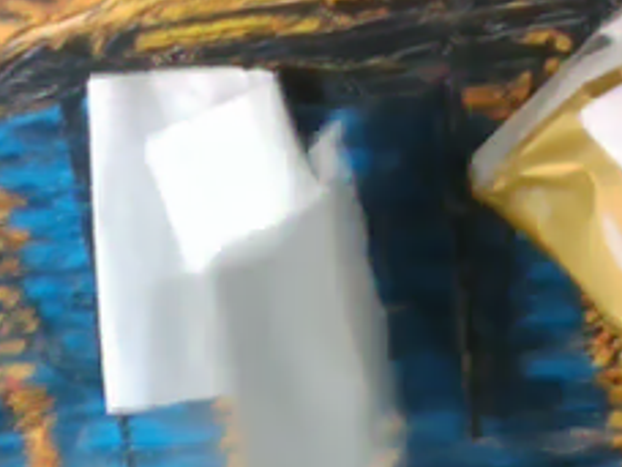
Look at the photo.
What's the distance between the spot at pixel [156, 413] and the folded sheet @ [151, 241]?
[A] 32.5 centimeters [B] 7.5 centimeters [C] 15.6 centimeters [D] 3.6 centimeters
B

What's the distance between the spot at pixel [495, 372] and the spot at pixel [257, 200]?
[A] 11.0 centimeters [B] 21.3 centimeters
A

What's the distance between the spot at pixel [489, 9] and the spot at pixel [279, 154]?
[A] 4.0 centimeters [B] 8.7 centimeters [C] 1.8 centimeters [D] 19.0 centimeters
B

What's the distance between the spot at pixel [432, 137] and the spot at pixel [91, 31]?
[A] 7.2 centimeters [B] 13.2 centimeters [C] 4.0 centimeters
B

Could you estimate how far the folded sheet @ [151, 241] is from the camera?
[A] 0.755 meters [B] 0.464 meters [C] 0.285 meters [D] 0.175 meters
B

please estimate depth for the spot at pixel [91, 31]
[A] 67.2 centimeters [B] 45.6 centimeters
B

